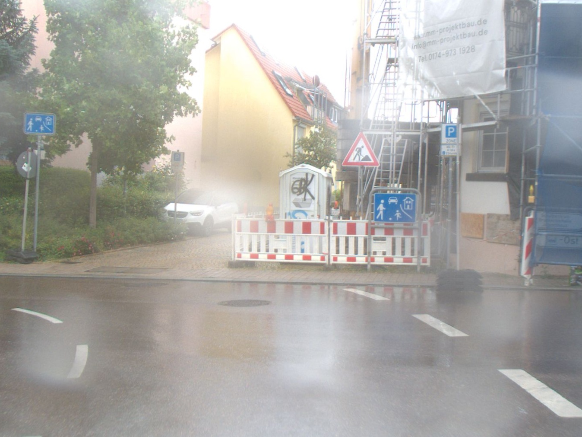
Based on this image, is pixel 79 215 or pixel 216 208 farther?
pixel 216 208

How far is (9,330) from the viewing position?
640 inches

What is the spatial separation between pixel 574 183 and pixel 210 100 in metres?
31.9

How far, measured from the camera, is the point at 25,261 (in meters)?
16.2

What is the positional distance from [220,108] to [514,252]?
2966 centimetres

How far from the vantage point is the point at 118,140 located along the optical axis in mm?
19025

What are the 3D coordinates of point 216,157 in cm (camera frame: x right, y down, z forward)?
(-448, -350, 4182)

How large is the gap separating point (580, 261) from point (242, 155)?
1200 inches

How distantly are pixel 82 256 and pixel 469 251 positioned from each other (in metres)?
9.35

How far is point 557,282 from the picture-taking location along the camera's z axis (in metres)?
13.0

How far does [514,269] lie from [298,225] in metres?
4.63

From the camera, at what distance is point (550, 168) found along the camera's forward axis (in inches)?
548

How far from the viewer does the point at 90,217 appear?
21149mm

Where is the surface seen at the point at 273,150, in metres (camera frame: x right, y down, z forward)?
(-1.06, -3.82, 40.88)

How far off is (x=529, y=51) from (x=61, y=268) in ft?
35.3

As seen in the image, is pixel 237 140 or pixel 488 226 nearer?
pixel 488 226

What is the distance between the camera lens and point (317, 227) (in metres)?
15.1

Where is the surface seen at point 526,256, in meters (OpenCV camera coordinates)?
(4.23, 0.65, 12.43)

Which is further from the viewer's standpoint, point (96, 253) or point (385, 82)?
point (96, 253)

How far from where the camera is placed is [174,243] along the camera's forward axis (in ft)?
71.6

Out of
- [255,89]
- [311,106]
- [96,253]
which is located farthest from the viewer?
[311,106]

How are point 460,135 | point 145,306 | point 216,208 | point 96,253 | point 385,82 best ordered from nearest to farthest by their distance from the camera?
1. point 145,306
2. point 460,135
3. point 385,82
4. point 96,253
5. point 216,208

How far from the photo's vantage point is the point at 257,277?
14202 millimetres
